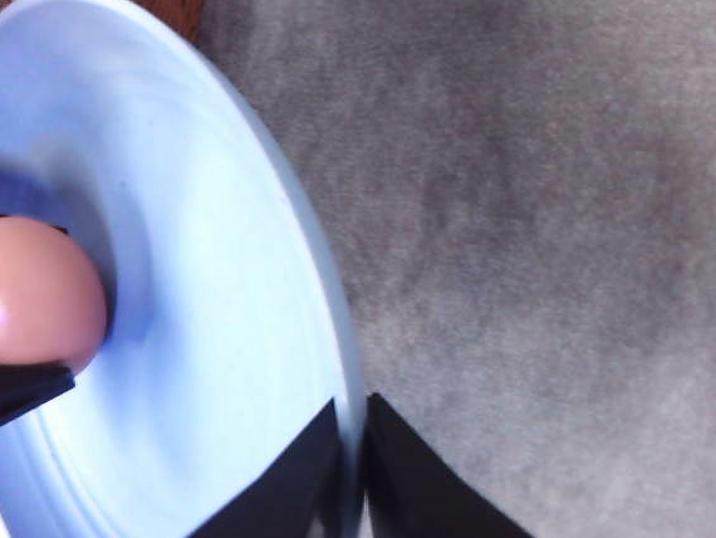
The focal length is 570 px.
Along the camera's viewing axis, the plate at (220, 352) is 162mm out.
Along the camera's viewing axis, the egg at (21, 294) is 162mm out.
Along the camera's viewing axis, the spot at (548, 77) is 188mm out.
